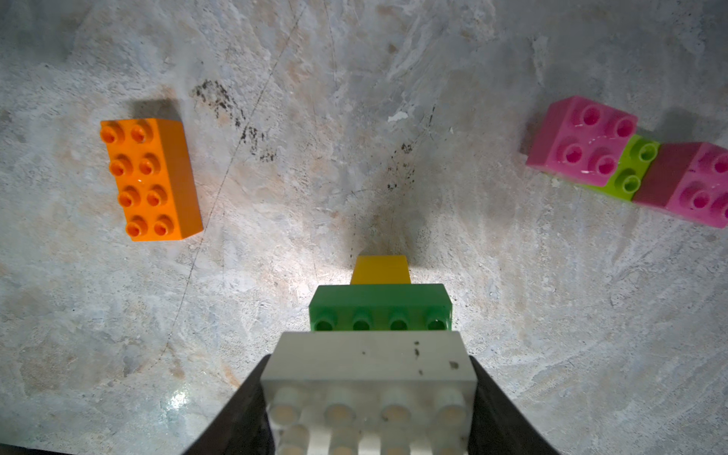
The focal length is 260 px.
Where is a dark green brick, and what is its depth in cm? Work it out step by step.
Location: (347, 307)
Edges: (309, 307), (451, 306)
Span in pixels = √((451 - 309)² + (307 - 306)²) = 142 px
Physical span ≈ 6.0 cm
Depth = focal length · physical span / span in pixels = 260 · 6.0 / 142 = 11.0 cm
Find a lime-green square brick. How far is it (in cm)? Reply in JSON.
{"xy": [640, 150], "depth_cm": 13.5}
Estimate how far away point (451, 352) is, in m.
0.080
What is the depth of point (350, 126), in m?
0.148
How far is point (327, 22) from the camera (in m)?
0.137
